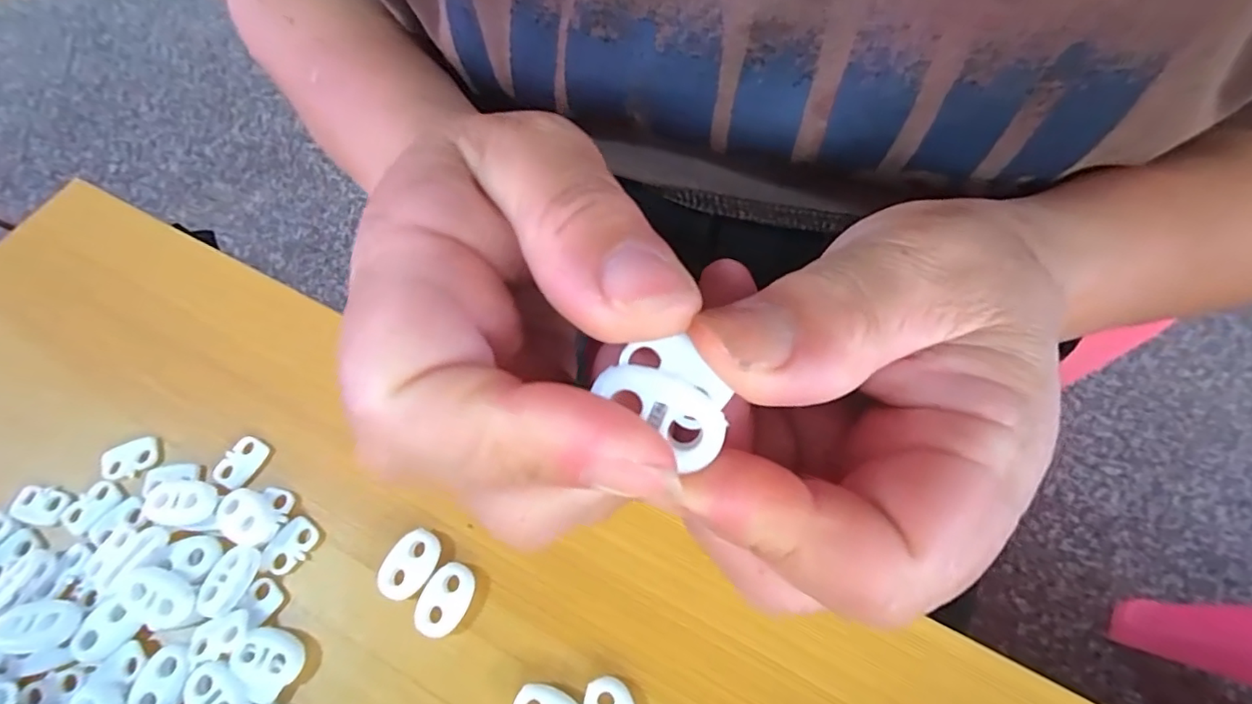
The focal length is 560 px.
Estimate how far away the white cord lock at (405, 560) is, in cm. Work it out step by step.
Edges: (432, 532), (385, 597)
Actual span ≈ 2.7 cm
Apparent span = √((432 − 385)² + (597 − 532)²) = 80 px
Distance = focal length × actual span / apparent span = 560 × 2.7 / 80 = 18.9 cm
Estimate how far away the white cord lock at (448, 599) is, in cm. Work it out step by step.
Edges: (466, 566), (423, 636)
Actual span ≈ 2.7 cm
Apparent span = √((466 − 423)² + (636 − 566)²) = 82 px
Distance = focal length × actual span / apparent span = 560 × 2.7 / 82 = 18.4 cm
